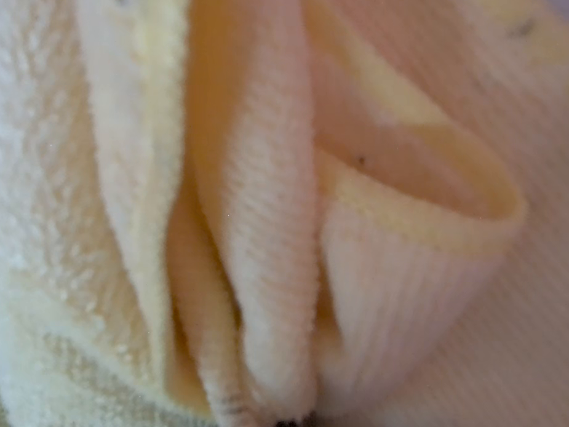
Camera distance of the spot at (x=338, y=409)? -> Close to 3.6 inches.
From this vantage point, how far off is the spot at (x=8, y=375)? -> Roughly 3.4 inches.
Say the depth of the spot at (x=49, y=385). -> Depth: 3.3 inches.
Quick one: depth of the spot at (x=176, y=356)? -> It's roughly 3.2 inches from the lens.
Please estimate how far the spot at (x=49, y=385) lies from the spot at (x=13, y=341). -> Roughly 0.4 inches.
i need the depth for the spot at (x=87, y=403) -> Its depth is about 3.4 inches.
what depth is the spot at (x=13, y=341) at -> About 3.2 inches from the camera.
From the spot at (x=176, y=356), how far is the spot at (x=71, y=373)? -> 0.9 inches
